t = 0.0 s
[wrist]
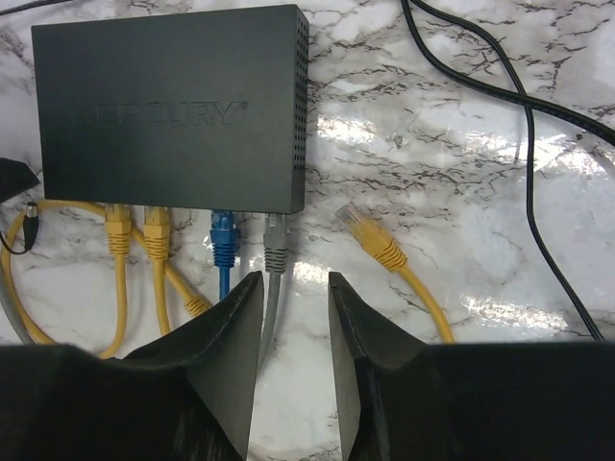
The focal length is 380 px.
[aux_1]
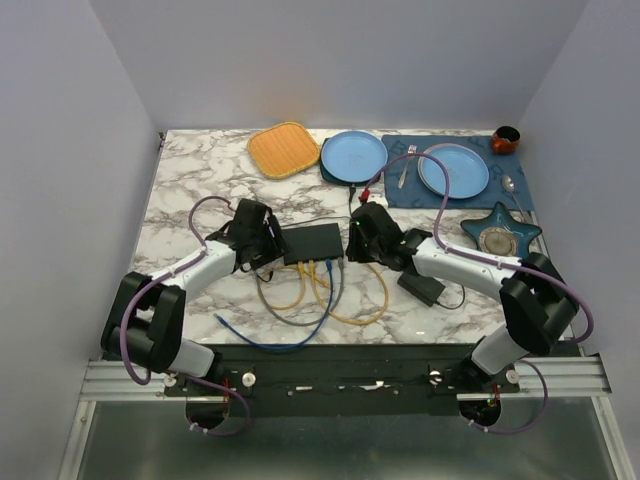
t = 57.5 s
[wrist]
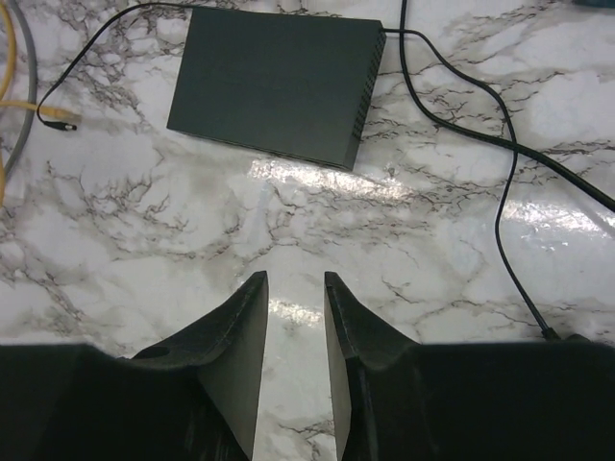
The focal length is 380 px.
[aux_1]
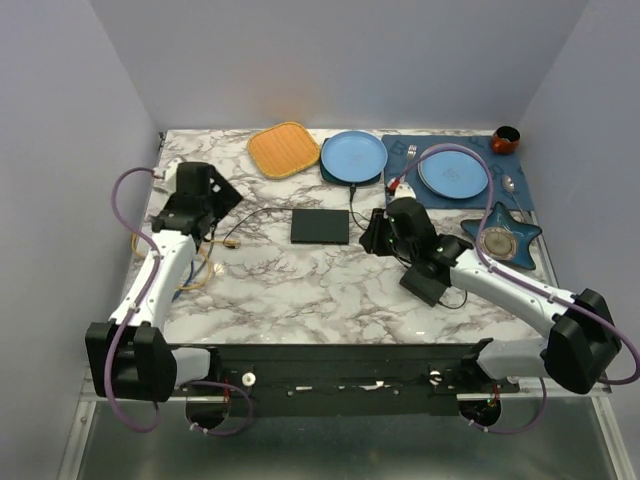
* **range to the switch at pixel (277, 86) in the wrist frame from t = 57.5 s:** 27 centimetres
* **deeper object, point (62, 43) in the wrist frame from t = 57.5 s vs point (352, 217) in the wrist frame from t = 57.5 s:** point (62, 43) in the wrist frame from t = 57.5 s
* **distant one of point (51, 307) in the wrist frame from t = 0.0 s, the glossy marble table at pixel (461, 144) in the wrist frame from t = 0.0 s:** point (51, 307) in the wrist frame from t = 0.0 s
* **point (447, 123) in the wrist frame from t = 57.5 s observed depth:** 25 centimetres
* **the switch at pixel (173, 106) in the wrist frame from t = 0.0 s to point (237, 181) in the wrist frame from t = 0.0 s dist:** 5 centimetres
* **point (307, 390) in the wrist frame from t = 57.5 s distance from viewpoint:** 29 centimetres
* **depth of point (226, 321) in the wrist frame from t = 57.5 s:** 9 centimetres
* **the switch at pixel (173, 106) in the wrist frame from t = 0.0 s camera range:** 20 centimetres
